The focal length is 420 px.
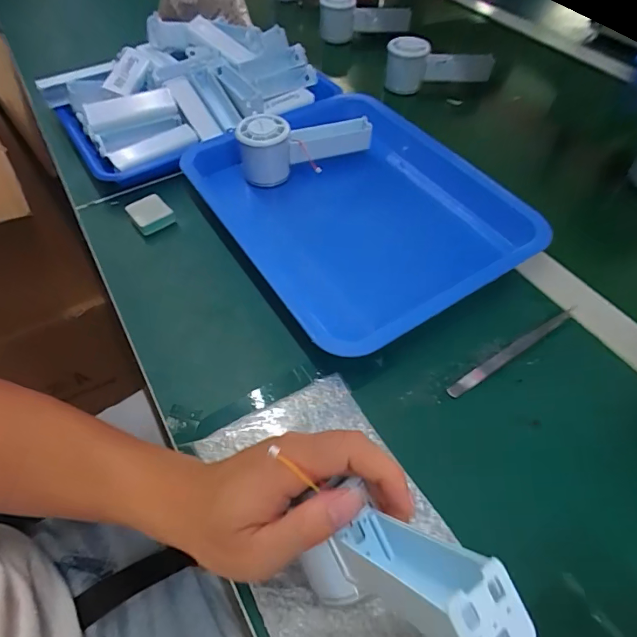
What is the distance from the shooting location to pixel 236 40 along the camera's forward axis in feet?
1.894

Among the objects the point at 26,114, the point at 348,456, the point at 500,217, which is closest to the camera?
the point at 348,456

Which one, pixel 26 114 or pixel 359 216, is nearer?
pixel 359 216

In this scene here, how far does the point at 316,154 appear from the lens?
47.1 centimetres

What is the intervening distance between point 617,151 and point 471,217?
2.200 feet

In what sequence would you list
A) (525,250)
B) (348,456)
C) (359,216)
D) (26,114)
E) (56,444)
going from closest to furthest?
(348,456) → (56,444) → (525,250) → (359,216) → (26,114)

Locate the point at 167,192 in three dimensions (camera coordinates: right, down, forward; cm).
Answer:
(-16.5, -13.8, 45.8)

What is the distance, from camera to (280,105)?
543 mm

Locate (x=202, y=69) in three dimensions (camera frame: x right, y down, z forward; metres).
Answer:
(-0.145, -0.312, 0.524)

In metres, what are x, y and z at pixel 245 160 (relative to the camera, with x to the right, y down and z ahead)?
(-0.081, -0.175, 0.463)

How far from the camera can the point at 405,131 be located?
0.492 meters

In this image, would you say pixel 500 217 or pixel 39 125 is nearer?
pixel 500 217

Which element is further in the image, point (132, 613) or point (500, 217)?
point (500, 217)

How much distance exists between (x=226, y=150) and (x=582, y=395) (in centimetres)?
42.7

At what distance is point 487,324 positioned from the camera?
360mm

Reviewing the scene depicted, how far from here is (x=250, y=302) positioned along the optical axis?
0.389m

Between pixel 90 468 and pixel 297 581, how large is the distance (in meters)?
0.145

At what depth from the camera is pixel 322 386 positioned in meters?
0.338

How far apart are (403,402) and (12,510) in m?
0.286

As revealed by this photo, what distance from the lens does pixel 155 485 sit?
0.243m

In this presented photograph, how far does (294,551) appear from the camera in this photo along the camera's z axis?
0.206 metres

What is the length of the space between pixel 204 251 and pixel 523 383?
1.047 ft

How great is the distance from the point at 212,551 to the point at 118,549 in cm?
25.3
